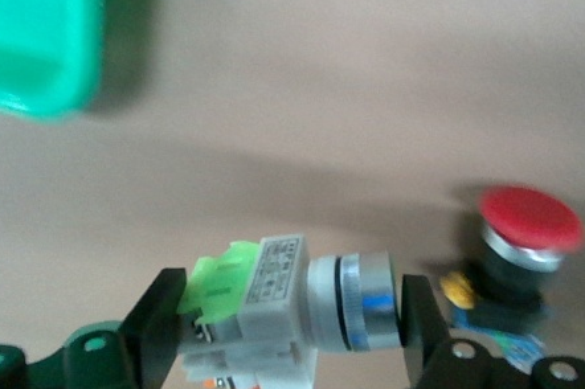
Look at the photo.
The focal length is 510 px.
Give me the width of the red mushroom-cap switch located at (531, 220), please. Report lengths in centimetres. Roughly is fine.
4 centimetres.
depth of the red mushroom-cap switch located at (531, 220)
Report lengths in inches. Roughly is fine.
8 inches.
